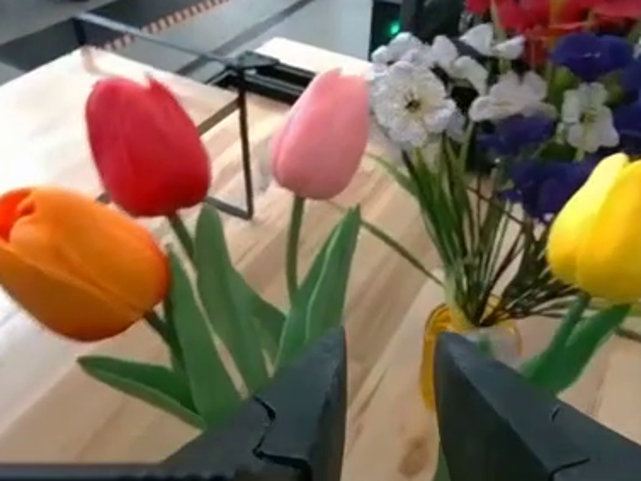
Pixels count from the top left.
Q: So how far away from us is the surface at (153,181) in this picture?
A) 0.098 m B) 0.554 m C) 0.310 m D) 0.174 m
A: D)
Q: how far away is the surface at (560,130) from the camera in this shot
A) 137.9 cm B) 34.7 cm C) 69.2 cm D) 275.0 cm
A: B)
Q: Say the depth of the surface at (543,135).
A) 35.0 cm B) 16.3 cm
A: A)
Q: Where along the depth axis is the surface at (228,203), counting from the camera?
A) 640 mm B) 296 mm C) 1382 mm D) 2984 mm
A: A)
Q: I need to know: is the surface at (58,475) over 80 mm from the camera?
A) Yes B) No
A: B)
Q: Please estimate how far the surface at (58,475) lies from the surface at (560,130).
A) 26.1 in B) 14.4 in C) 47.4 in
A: B)
